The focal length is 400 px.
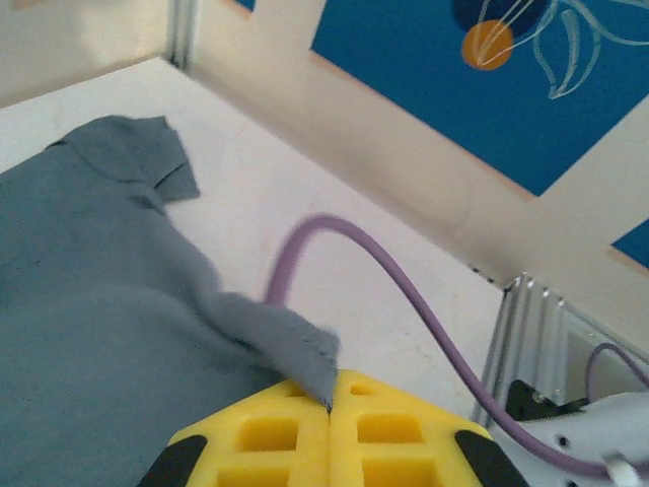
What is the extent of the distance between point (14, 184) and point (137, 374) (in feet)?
0.827

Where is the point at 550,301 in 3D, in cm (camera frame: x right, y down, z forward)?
(36.6, 9.6, 64.4)

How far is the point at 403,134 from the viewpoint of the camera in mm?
625

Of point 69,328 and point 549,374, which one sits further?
point 549,374

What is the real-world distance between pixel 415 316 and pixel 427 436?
48.4 centimetres

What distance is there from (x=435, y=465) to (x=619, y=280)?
0.693 meters

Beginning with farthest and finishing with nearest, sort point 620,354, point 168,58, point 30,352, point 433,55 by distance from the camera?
point 168,58
point 620,354
point 433,55
point 30,352

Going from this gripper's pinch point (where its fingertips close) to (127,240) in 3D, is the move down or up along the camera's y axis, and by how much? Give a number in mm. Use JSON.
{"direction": "up", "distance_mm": 37}

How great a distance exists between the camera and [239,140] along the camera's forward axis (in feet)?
2.048

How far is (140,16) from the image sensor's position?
61.5cm

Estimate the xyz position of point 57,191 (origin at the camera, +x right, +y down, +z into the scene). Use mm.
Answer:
(-295, -57, 436)

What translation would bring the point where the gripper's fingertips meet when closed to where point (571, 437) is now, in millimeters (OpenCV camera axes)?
(120, 61, 101)

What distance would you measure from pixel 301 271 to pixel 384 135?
0.903 ft

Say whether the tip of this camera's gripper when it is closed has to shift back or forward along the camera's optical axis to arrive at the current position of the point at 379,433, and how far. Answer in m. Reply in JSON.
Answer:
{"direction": "back", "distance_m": 0.021}

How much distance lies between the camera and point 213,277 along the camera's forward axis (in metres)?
0.451

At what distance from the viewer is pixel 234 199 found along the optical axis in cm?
54.7

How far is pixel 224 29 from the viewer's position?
0.664m

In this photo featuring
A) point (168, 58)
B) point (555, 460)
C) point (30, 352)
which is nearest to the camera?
point (555, 460)

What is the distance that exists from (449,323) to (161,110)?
526mm

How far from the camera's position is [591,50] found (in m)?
0.458

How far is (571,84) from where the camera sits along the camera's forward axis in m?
0.486

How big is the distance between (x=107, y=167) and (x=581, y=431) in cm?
52.1

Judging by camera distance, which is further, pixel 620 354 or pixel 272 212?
pixel 620 354

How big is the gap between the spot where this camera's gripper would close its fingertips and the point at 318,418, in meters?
0.025

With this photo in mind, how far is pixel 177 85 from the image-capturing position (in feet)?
2.141

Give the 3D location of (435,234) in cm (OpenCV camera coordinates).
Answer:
(19.2, -1.4, 69.3)
